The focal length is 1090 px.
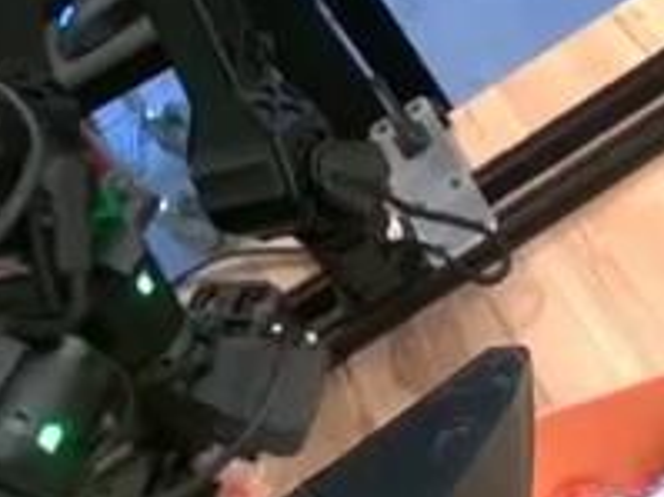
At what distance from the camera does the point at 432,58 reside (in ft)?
8.36

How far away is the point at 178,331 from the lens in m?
0.56

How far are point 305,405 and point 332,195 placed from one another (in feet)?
0.43

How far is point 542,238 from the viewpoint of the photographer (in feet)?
2.29

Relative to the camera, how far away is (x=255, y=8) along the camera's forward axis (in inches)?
44.05

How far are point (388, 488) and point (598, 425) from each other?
0.47m

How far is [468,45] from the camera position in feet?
8.24

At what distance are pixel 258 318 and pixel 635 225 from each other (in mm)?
231

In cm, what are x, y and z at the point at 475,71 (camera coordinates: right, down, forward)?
(32.1, -39.5, 242.3)

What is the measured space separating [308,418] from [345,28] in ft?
3.89

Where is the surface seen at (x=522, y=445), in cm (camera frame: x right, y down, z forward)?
(1.7, 1.7, 9.4)

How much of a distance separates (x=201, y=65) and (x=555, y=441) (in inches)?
10.93

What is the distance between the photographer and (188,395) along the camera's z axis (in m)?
0.57

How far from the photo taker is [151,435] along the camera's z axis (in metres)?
0.58

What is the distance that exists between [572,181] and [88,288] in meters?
0.32

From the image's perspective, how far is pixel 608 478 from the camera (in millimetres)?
539

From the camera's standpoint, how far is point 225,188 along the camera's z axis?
64.2cm

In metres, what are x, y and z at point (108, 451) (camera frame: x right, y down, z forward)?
(-0.101, 0.097, 0.574)
